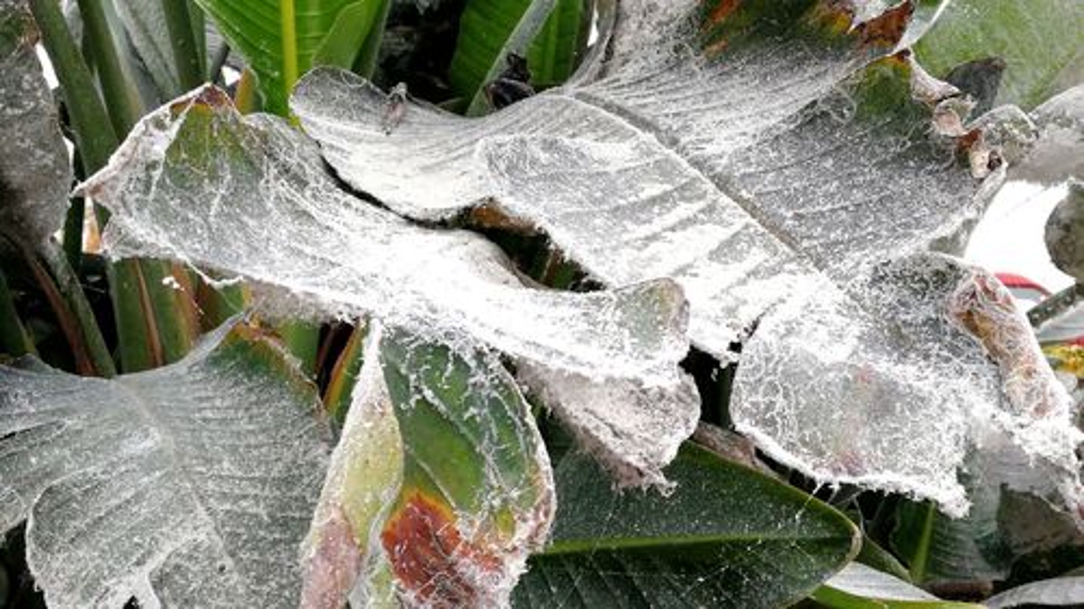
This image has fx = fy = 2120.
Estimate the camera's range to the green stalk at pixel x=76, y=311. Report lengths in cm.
203.2 centimetres.
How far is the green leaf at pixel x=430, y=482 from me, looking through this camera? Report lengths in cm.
131.3 centimetres.
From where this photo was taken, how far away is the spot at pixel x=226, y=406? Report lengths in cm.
154.6 centimetres.
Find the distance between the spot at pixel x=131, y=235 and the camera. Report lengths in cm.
136.1 centimetres.
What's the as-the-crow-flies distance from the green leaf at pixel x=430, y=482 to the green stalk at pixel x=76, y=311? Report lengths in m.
0.818 metres.
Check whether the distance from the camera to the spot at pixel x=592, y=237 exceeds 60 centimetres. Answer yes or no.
Yes.
